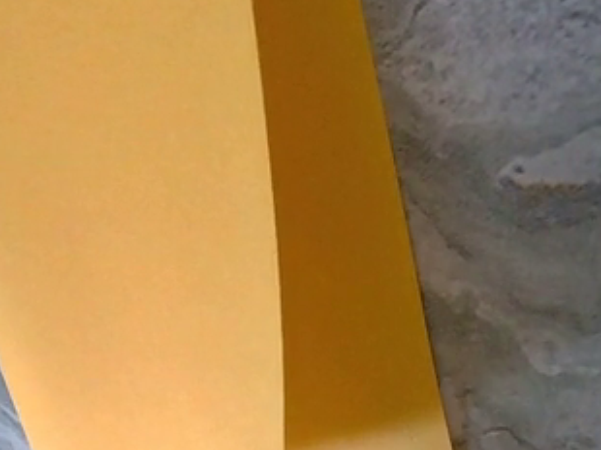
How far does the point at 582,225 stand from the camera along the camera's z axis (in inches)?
3.11

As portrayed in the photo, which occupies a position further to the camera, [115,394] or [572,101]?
[115,394]

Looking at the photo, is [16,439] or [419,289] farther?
[16,439]

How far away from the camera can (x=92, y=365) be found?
0.445 ft

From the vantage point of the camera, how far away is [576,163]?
7.7cm

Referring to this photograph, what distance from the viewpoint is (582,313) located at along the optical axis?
0.268 feet

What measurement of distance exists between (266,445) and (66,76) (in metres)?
0.063

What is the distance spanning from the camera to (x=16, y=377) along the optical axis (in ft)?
0.507

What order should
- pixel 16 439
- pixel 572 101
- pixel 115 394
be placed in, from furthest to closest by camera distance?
pixel 16 439, pixel 115 394, pixel 572 101

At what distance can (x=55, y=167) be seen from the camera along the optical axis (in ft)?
0.403

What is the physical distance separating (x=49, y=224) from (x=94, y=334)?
0.068 feet

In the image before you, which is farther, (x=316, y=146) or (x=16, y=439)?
(x=16, y=439)

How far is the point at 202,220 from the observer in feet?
0.349

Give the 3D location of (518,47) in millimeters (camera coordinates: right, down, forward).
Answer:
(21, -17, 78)

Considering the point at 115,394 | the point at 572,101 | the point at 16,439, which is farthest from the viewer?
the point at 16,439

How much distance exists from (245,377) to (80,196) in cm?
4.0

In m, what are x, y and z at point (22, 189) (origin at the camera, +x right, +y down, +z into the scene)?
(-0.048, -0.006, 0.131)

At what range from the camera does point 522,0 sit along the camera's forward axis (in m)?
0.076

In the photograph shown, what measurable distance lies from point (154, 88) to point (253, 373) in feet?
0.140

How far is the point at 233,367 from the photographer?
0.368 ft

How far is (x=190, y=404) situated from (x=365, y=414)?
34mm

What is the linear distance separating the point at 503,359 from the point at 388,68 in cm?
3.6

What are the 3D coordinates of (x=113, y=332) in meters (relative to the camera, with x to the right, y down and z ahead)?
(-0.032, 0.019, 0.128)
